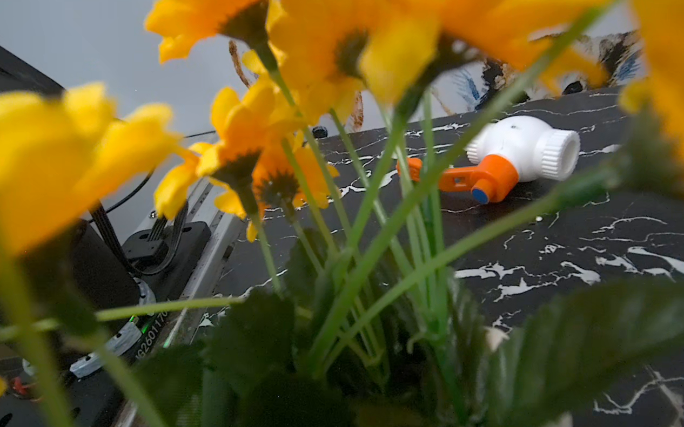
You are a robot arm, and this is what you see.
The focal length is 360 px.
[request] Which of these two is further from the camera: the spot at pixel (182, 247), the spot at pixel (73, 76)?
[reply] The spot at pixel (73, 76)
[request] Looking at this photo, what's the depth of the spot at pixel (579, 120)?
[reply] 0.300 m
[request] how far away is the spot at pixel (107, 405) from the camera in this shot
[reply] 0.187 m
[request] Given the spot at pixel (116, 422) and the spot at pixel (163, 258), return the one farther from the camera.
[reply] The spot at pixel (163, 258)
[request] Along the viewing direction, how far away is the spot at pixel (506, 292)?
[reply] 0.183 m
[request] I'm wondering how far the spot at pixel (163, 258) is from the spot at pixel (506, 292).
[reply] 0.229 m
